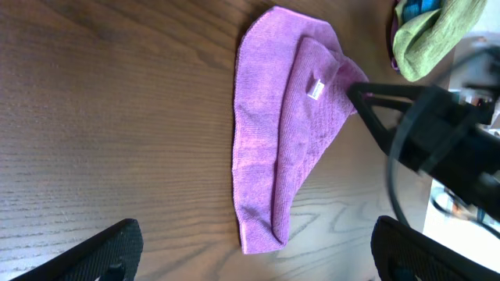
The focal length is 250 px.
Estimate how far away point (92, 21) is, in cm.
17.5
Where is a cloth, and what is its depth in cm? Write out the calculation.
Position in the image: (287, 123)
Edge pixels: (239, 232), (319, 20)
Apparent size = sqrt((319 - 239)**2 + (232 - 20)**2) = 227 px
True size ~ 27.1 cm
Depth = focal length * true size / apparent size = 250 * 27.1 / 227 = 29.8 cm
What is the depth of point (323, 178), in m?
0.390
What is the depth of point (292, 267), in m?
0.373
